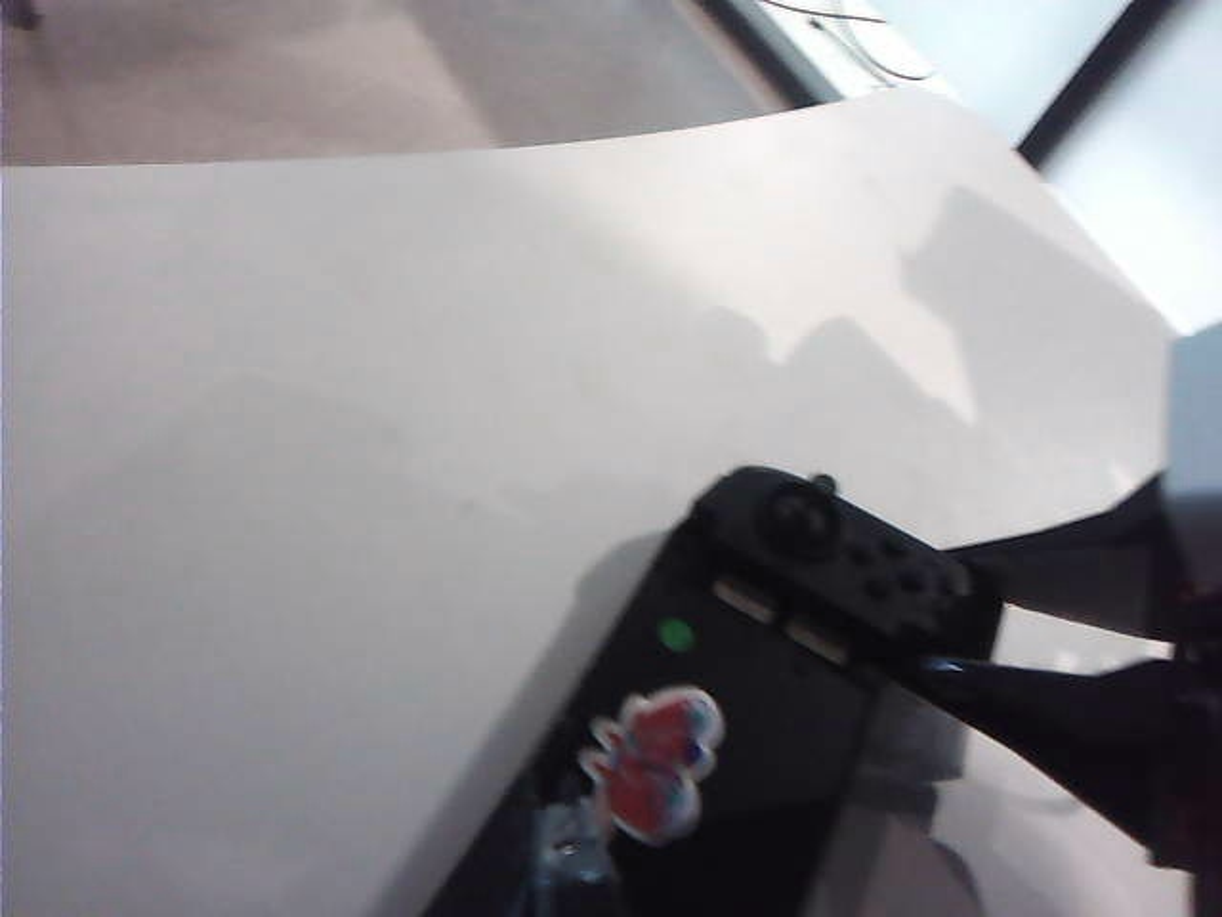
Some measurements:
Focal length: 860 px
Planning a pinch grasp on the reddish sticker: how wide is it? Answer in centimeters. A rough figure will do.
3

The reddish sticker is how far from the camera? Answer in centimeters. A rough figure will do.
24

